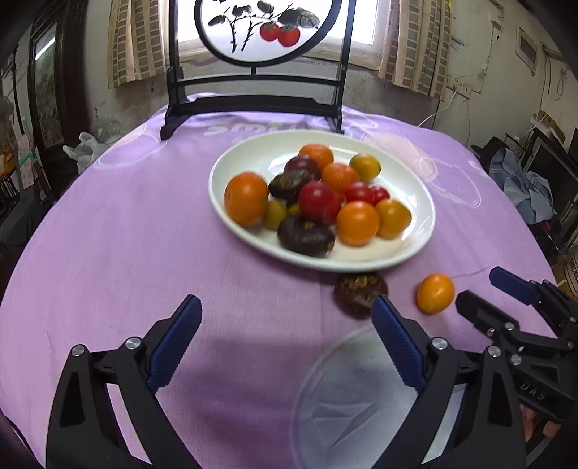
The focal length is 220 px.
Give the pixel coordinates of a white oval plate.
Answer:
(253, 159)

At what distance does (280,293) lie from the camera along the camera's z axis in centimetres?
17.2

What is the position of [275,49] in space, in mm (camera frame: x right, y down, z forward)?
(-18, -338, 291)

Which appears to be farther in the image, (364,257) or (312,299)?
(364,257)

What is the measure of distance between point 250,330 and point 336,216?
0.393ft

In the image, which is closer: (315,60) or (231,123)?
(231,123)

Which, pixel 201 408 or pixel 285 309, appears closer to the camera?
pixel 201 408

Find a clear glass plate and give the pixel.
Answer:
(361, 397)

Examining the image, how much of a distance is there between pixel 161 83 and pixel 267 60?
90.7 cm

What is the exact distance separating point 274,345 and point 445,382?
118 millimetres

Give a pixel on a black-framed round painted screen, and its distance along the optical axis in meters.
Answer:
(253, 72), 0.339 meters

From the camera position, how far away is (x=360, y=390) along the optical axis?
4.82 inches

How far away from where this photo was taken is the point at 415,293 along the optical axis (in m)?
0.18

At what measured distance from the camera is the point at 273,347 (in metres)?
0.14

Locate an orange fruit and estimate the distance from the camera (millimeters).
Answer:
(435, 293), 150 millimeters

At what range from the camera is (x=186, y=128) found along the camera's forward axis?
1.285ft

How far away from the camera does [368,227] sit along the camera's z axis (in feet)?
0.60

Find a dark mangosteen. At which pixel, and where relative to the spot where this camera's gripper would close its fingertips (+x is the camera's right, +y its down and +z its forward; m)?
(359, 294), offset (0.054, 0.007, 0.022)

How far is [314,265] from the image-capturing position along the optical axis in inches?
5.96

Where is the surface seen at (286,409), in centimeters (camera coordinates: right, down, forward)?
(0.0, 11.2, 11.3)

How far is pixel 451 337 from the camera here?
0.14 meters

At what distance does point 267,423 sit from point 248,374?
3.8cm
